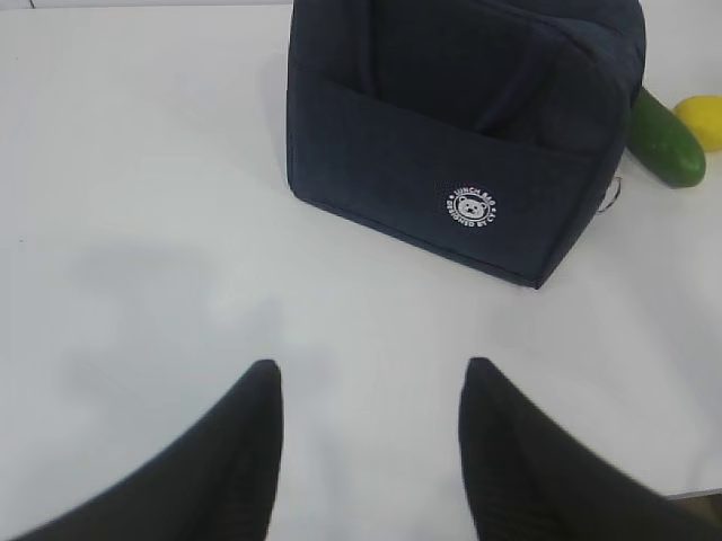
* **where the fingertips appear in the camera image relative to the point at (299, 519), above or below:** above
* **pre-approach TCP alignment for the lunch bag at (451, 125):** 52 millimetres right, then 23 millimetres up
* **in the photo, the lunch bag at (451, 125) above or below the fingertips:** above
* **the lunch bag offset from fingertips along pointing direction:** 248 millimetres
